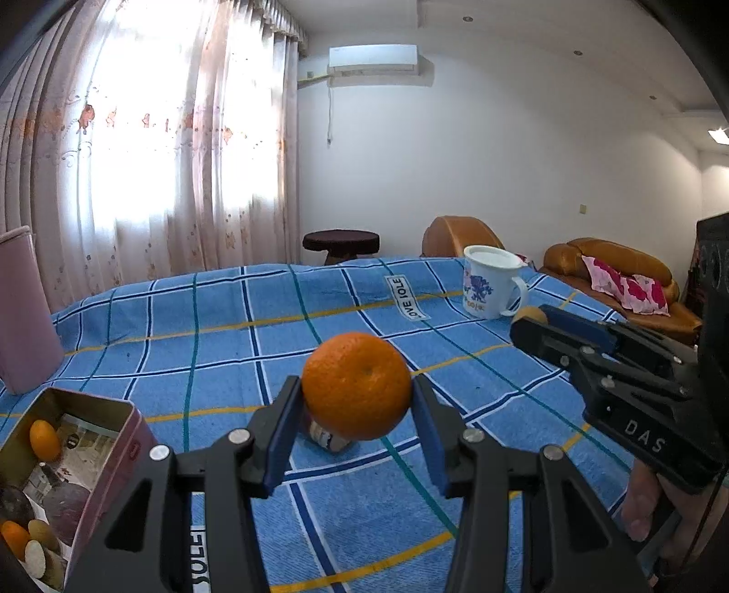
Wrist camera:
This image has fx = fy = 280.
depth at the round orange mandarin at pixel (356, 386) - 3.9 inches
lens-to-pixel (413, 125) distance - 80.1 inches
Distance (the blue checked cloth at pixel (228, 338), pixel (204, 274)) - 5.1 inches
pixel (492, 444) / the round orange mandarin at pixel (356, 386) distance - 2.0 inches
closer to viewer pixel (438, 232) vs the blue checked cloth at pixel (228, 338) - the blue checked cloth at pixel (228, 338)
